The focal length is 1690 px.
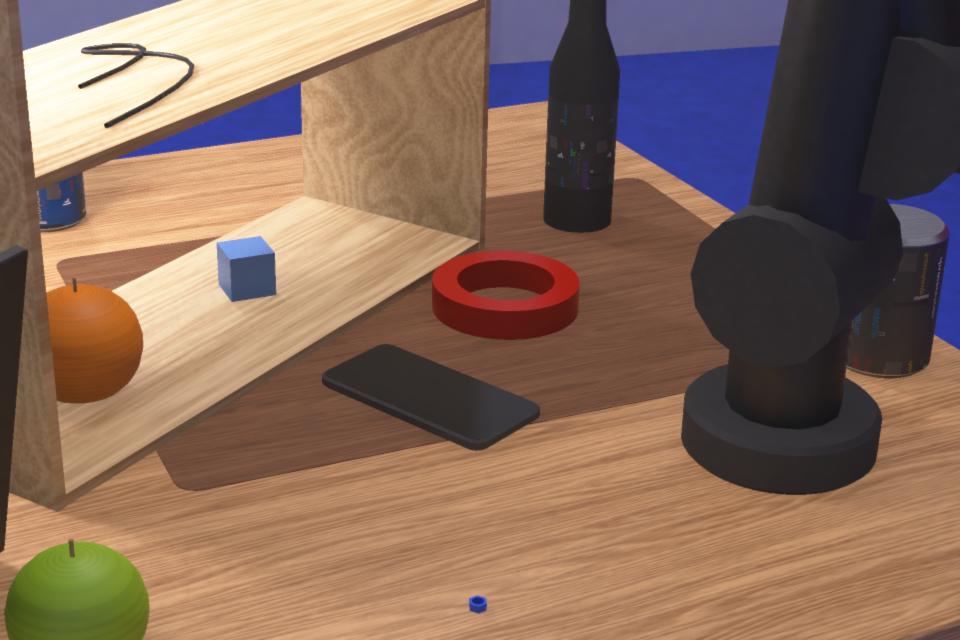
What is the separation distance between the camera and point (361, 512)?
1047 mm

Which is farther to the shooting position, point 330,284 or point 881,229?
point 330,284

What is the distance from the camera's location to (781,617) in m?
0.957

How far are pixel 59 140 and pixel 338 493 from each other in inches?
10.89

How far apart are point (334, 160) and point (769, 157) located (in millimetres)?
541

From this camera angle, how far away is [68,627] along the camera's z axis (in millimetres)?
853

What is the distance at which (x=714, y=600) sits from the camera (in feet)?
3.184

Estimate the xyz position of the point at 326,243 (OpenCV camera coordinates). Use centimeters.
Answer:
(-12.8, -6.4, 140.7)

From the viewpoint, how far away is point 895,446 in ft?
3.731

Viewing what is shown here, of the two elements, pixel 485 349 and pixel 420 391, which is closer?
pixel 420 391

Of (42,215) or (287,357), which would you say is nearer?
(287,357)

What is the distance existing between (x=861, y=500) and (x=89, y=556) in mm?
487

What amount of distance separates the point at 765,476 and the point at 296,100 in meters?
3.468

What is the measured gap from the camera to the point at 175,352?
1220mm

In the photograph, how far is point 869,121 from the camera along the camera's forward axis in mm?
992

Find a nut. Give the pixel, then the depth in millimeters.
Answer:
[477, 604], 953 millimeters

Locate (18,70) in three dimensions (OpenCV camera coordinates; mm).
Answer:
(-251, -136, 920)

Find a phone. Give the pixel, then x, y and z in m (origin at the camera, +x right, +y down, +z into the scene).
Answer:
[432,396], at (-0.033, 0.053, 1.168)

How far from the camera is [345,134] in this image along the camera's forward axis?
145.4 centimetres
